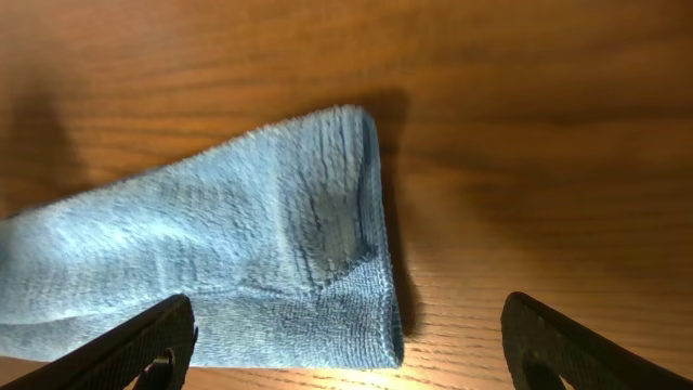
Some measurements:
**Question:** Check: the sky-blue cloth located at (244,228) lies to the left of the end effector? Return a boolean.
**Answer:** true

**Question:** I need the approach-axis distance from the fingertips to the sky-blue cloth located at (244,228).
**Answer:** approx. 0.066 meters

